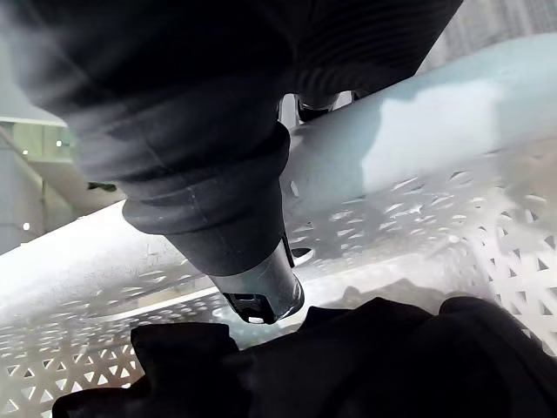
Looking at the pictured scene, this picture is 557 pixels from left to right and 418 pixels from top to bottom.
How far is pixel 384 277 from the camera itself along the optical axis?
23.7 centimetres

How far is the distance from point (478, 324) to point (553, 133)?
0.122 m

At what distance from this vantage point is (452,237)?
195 mm

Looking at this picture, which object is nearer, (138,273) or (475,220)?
(138,273)

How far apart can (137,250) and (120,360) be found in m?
0.207

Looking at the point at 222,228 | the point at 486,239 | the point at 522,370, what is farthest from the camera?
the point at 486,239

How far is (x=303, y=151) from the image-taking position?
0.076m

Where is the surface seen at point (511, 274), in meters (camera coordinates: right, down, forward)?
(0.145, 0.034, 0.157)

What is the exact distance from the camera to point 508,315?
0.155 meters

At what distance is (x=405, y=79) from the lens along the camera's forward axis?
2.79 inches

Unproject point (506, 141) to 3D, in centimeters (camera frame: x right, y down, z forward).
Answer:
(6.5, -2.1, 7.2)

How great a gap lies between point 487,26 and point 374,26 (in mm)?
787

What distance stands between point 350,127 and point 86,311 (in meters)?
0.139

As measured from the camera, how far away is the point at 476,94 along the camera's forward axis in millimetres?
67

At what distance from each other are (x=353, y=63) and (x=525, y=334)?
0.174 meters

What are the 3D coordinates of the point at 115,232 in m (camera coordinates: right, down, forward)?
(-0.049, 0.004, 0.083)

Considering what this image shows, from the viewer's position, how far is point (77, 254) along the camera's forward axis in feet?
0.285

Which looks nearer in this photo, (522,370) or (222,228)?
(222,228)

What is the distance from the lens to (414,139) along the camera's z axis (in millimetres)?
72

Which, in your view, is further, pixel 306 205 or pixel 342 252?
pixel 342 252

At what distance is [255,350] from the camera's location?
0.178 metres

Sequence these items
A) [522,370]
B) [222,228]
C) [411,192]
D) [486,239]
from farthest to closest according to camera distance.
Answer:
1. [486,239]
2. [522,370]
3. [411,192]
4. [222,228]

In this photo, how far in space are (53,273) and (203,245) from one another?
65 mm
